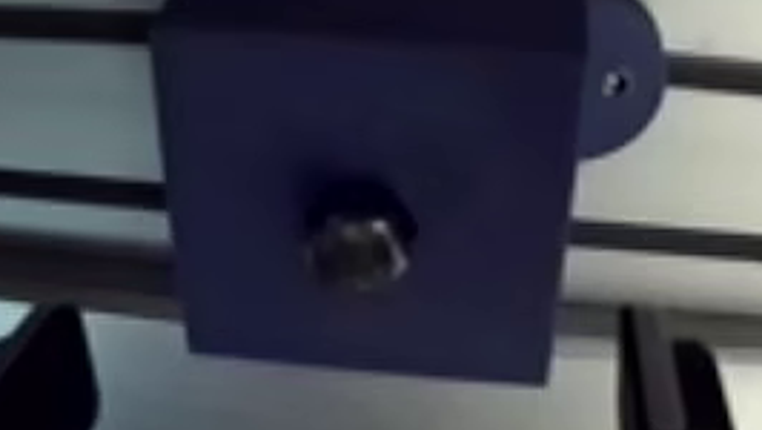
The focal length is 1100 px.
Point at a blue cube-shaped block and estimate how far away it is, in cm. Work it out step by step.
Location: (370, 18)
Edge pixels: (161, 118), (573, 147)
Size in pixels = √((573 - 161)² + (147 - 118)²) = 413 px
Real size ≈ 7.2 cm
Distance from the camera = focal length · real size / size in pixels = 1100 · 7.2 / 413 = 19.2 cm
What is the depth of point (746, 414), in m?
0.308
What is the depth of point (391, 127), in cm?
18.5
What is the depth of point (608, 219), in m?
0.281
